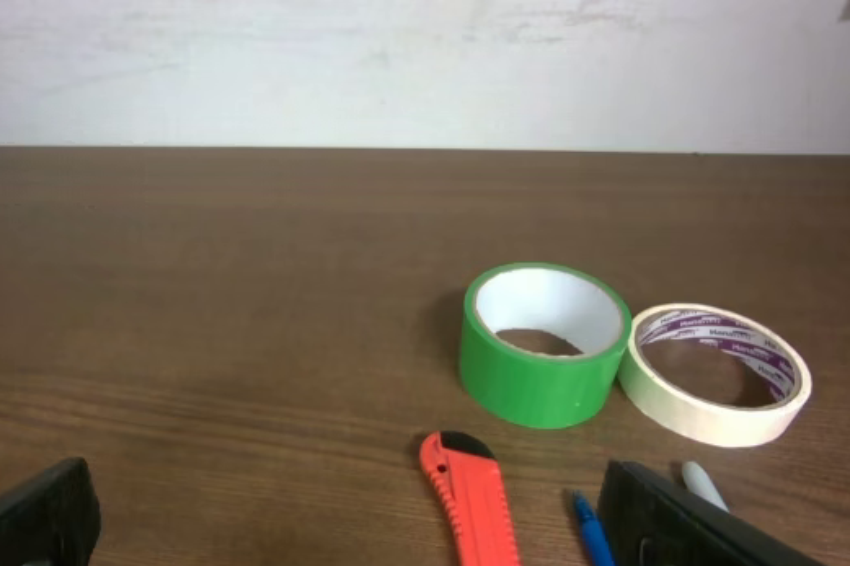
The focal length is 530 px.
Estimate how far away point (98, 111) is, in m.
0.643
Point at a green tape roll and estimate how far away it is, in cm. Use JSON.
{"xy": [544, 390], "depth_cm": 27.3}
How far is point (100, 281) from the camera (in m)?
0.428
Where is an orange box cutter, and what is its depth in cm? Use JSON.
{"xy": [460, 465], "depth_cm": 25.9}
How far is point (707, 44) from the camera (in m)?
0.498
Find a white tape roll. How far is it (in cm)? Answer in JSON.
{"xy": [721, 424], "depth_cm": 26.8}
